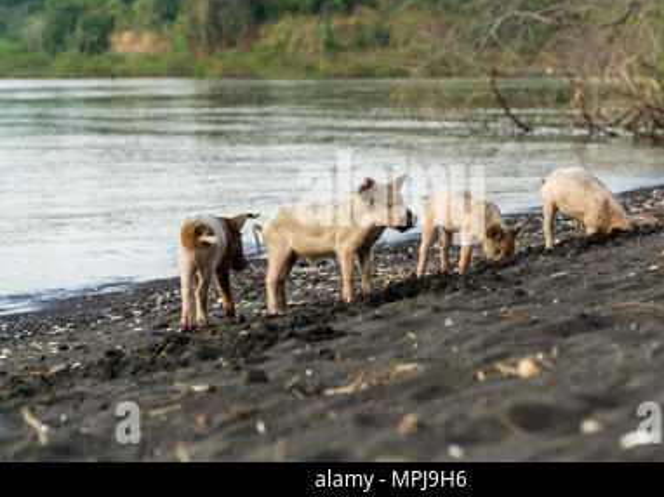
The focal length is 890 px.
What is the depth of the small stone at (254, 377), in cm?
516.0
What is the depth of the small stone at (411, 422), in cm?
421.5
